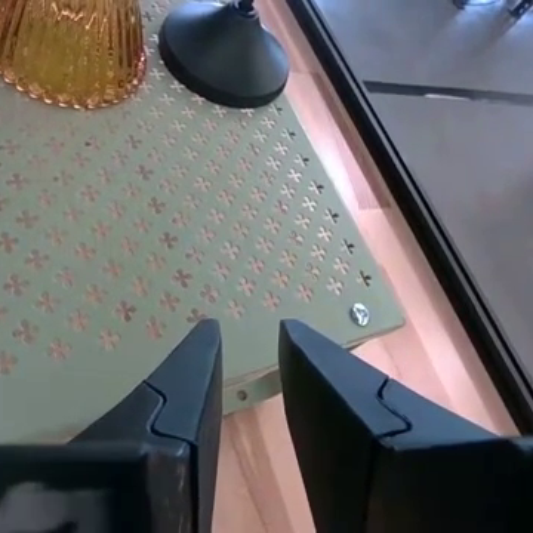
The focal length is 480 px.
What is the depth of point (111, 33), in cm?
19.2
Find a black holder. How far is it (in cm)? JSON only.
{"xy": [224, 57], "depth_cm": 22.5}
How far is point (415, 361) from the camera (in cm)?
37.1
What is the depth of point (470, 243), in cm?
184.2
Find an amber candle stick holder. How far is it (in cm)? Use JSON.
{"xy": [62, 45], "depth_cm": 18.4}
